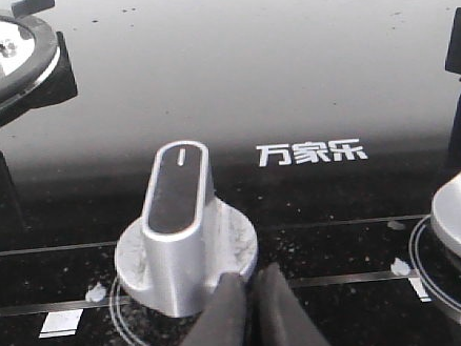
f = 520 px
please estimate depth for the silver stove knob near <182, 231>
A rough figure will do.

Around 0.13 m

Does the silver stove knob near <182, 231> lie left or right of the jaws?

Left

